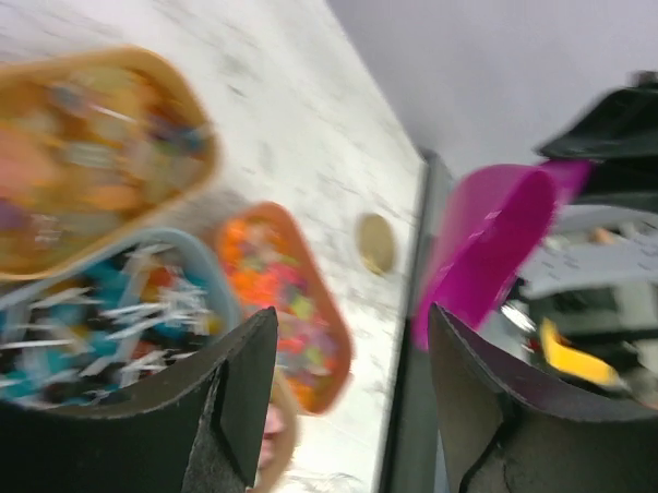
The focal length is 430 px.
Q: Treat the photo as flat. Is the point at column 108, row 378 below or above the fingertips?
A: In the photo, the point at column 108, row 378 is below the fingertips.
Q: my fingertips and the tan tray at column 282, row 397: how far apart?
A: The tan tray at column 282, row 397 sits 0.221 m from the gripper's fingertips.
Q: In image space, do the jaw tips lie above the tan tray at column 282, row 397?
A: Yes.
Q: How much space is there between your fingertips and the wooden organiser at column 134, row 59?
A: Distance from the fingertips to the wooden organiser at column 134, row 59: 0.263 m.
